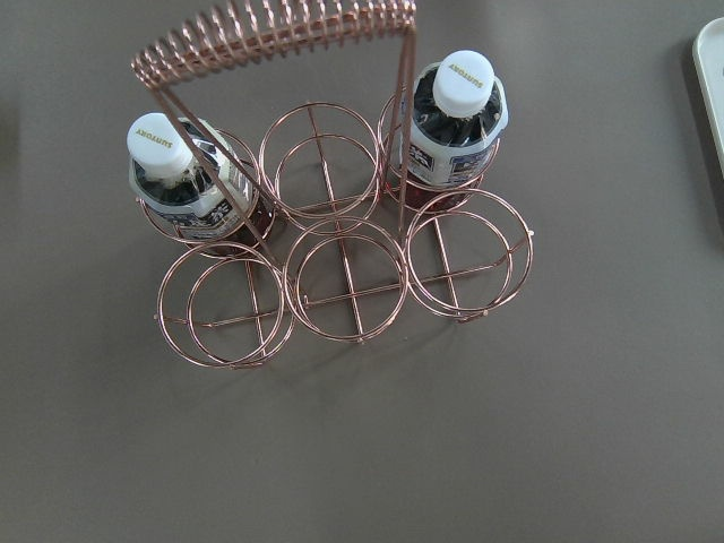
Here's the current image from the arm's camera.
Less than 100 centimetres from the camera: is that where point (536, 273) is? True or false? True.
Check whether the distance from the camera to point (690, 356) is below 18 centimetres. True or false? False.
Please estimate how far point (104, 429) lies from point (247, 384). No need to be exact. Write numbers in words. Thirteen centimetres.
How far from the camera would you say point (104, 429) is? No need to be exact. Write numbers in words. Forty-six centimetres.
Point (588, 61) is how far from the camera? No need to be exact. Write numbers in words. Fifty centimetres.
